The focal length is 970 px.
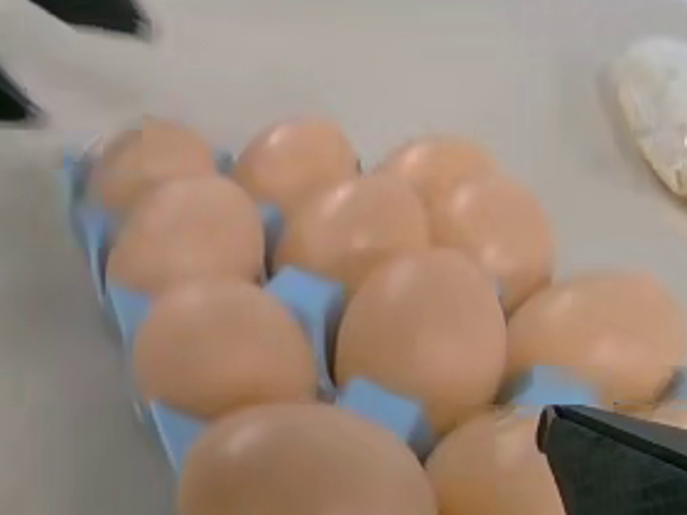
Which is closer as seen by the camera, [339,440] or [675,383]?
[339,440]

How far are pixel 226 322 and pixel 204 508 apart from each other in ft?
0.19

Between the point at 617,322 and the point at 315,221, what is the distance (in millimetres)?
89

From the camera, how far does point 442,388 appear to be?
250mm

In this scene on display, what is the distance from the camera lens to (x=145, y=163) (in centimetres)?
31.8

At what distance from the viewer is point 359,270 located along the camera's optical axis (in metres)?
0.29

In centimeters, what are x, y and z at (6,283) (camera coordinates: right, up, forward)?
(-11.0, -0.8, 30.6)

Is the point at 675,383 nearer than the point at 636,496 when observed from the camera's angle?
No

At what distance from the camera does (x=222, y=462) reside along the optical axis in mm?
193

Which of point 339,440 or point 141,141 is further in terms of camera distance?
point 141,141

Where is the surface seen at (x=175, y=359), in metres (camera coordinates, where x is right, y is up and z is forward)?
(-0.040, -0.024, 0.230)

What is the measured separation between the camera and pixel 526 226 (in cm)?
32.3

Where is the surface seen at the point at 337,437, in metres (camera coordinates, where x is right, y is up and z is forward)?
(-0.001, -0.037, 0.200)

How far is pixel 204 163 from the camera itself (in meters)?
0.33

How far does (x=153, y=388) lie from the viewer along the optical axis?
0.759ft

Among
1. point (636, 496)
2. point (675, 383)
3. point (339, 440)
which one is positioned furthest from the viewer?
point (675, 383)

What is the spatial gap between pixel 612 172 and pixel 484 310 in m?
0.27

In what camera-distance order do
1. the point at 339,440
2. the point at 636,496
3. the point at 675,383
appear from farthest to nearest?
the point at 675,383 → the point at 339,440 → the point at 636,496

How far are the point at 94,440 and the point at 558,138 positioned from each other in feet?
1.14

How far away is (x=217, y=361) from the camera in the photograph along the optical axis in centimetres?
23.1

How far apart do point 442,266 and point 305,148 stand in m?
0.09

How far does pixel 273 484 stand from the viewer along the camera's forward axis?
189 mm

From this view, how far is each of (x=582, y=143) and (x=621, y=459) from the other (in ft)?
1.51
